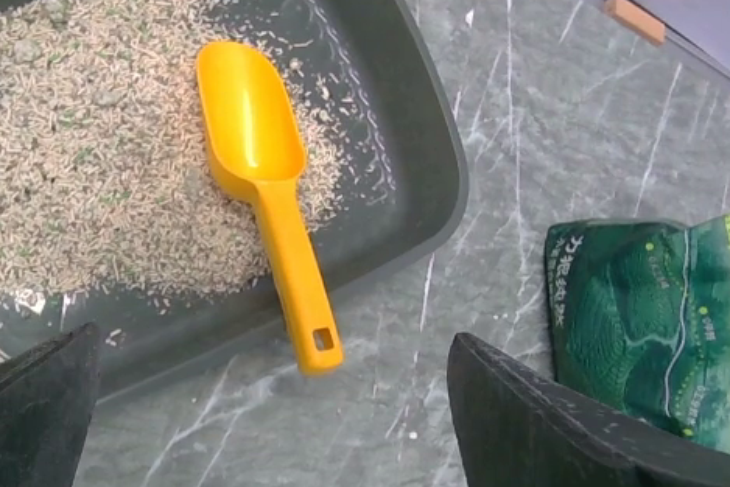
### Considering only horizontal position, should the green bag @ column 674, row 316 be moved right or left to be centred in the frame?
left

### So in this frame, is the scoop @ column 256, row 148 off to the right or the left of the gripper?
left

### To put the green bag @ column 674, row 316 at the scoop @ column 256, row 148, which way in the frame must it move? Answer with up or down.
up

